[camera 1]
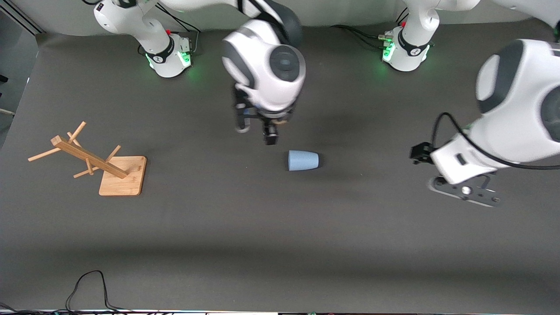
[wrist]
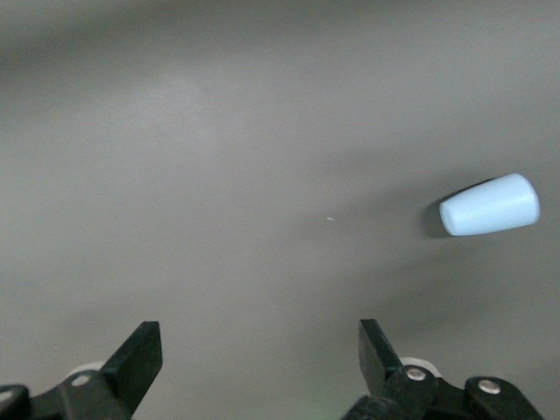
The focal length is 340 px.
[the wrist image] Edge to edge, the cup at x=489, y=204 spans 2.7in.
